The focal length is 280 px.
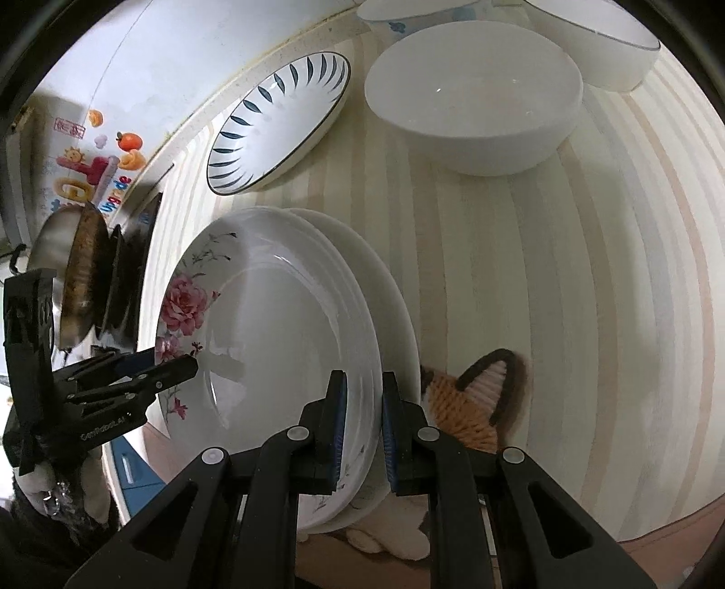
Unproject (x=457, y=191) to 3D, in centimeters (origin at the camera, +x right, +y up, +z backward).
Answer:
(5.7, 6.7, -14.7)

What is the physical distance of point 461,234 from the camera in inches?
5.64

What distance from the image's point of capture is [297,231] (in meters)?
0.134

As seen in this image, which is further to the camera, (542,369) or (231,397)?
(231,397)

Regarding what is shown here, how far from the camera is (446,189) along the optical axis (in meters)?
0.150

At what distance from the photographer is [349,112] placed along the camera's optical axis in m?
0.194

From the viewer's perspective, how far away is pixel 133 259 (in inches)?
15.66

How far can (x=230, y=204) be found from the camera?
0.824 feet

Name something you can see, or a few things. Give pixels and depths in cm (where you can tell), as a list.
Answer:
- woven cat-shaped mat (476, 398): 12.8 cm
- plain white bowl (473, 97): 14.6 cm
- pan (77, 272)

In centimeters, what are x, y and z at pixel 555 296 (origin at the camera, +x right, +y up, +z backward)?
(9.9, 0.5, -11.6)

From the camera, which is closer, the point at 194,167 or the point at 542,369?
the point at 542,369

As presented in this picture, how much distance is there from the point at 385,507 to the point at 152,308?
0.384 metres

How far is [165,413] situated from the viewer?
6.48 inches

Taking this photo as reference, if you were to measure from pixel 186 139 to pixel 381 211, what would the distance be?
1.398 ft

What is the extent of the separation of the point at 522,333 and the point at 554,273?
0.036 m

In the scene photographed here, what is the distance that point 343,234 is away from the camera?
0.438 ft

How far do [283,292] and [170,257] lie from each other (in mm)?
258

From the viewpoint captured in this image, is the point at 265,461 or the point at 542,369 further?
the point at 542,369
